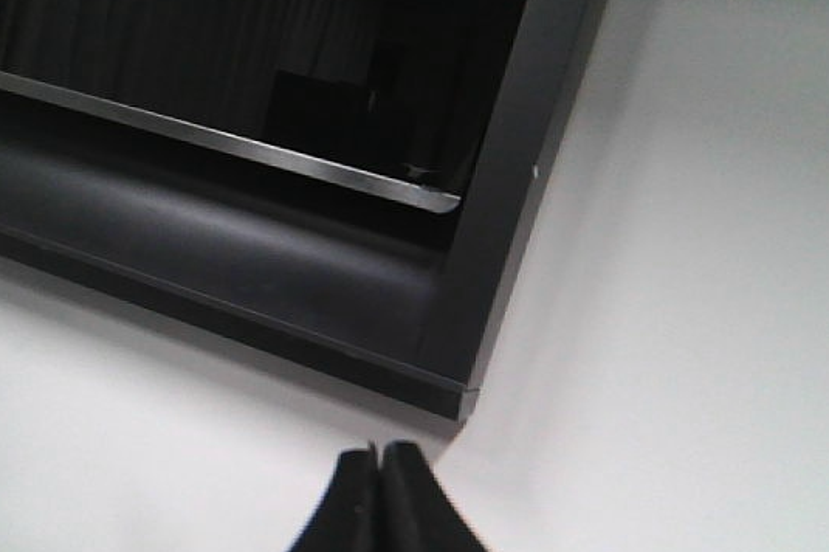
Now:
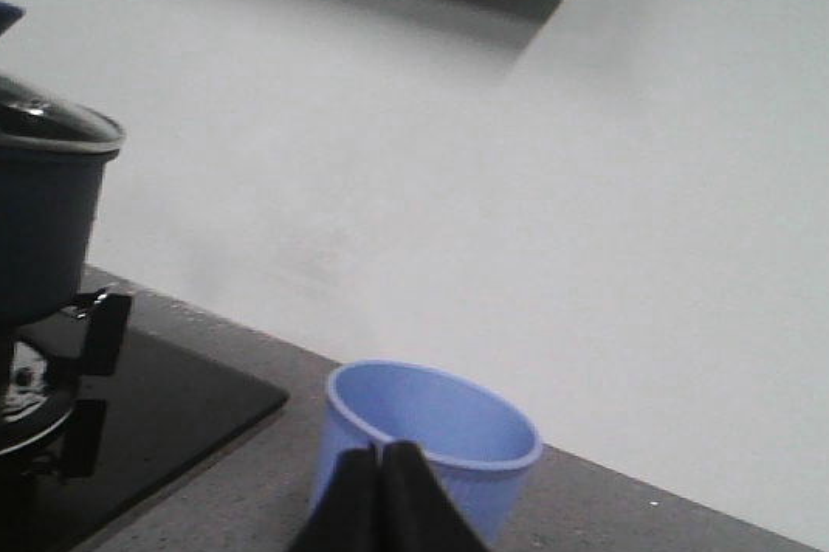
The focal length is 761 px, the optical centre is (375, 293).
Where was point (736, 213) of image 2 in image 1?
out of view
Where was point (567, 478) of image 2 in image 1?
out of view
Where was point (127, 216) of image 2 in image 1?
out of view
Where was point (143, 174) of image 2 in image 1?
[53, 549]
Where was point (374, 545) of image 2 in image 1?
on the gripper
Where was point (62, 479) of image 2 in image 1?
out of view
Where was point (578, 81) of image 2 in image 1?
[485, 504]
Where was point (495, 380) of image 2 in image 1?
out of view
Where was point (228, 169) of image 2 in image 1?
out of view
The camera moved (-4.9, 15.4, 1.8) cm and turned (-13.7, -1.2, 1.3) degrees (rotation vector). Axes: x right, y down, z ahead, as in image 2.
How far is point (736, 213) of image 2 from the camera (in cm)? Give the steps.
In image 1: out of view, so can't triangulate
Depth by eye ≈ 49.0 cm
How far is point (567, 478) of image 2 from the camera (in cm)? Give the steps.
In image 1: out of view, so can't triangulate
Depth by eye ≈ 51.5 cm
